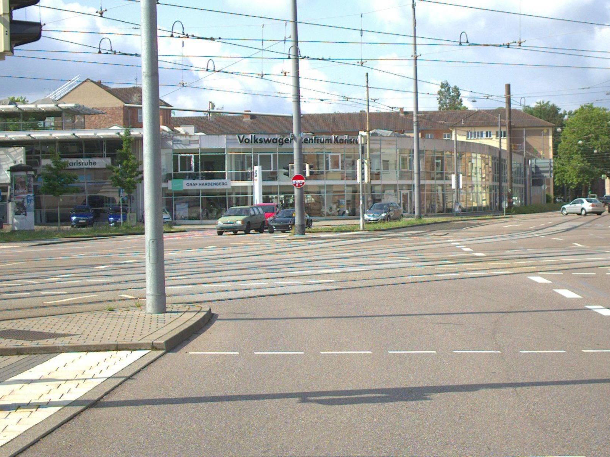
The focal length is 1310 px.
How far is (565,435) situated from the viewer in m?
8.82

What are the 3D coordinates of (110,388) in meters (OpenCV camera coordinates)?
(-1.61, 1.32, 10.85)

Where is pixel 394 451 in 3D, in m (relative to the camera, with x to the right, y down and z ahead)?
(0.57, 1.40, 8.25)

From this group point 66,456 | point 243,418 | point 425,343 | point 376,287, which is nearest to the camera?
point 66,456

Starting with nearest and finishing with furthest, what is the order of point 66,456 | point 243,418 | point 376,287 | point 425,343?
point 66,456 < point 243,418 < point 425,343 < point 376,287

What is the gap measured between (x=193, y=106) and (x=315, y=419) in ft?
167

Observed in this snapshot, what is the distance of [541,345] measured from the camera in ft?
48.3

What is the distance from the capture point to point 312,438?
343 inches

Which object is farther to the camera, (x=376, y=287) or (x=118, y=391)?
(x=376, y=287)

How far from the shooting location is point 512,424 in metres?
9.20

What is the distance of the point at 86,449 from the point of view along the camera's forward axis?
827 cm

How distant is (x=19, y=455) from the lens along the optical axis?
801 cm

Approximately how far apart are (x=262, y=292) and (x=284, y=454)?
552 inches

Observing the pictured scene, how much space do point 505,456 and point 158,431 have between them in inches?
94.2

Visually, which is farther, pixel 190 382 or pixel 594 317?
pixel 594 317

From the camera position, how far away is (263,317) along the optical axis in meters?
17.9

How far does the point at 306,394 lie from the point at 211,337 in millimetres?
4771

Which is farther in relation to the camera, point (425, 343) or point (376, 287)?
point (376, 287)

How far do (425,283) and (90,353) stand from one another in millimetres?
11500

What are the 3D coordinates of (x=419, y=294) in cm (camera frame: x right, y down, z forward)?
(190, 110, 2159)

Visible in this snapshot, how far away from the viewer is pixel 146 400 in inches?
409

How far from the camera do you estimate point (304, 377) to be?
1179 centimetres

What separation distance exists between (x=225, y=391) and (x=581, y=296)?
1178 cm
